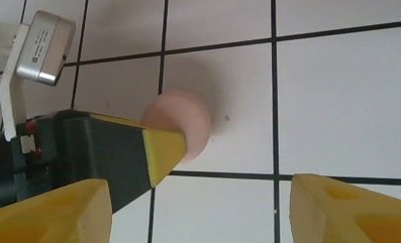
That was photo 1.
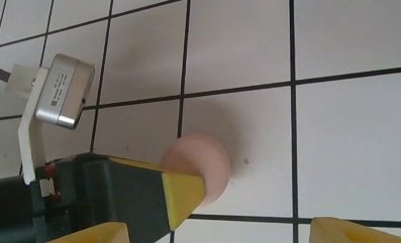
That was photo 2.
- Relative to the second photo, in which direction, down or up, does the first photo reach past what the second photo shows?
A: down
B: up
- A
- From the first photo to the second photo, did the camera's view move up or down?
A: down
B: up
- B
